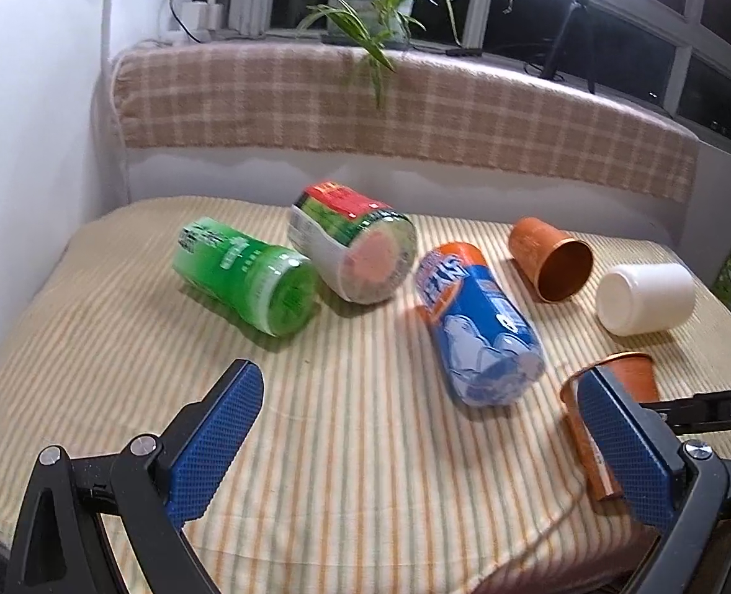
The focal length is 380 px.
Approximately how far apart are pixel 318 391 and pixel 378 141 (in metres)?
0.329

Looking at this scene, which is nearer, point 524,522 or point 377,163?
point 524,522

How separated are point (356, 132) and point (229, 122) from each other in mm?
166

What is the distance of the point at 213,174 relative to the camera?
47.5 centimetres

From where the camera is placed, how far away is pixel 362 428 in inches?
9.15

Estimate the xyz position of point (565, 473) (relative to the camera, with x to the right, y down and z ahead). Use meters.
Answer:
(0.125, 0.120, 0.206)

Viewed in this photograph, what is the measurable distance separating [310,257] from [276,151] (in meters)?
0.227

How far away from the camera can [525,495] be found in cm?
19.6

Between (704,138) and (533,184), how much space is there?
1.417 metres

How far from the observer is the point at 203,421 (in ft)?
0.271

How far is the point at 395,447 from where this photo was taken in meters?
0.223

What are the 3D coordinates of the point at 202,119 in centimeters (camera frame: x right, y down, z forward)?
(-21.8, -22.0, 42.3)

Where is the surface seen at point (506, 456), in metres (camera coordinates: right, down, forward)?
(0.087, 0.105, 0.219)

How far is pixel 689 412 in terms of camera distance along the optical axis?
0.121m

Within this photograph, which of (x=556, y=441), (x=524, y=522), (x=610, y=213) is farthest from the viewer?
(x=610, y=213)

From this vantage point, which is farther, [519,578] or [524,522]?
[524,522]

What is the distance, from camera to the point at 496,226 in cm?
47.0

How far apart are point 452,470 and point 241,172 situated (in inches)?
17.17

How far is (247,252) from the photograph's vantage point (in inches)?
10.57

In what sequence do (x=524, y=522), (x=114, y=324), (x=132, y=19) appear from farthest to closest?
(x=132, y=19), (x=114, y=324), (x=524, y=522)

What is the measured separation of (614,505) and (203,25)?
818 millimetres

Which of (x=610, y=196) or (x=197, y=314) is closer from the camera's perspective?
(x=197, y=314)

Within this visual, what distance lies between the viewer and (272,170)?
0.476 metres
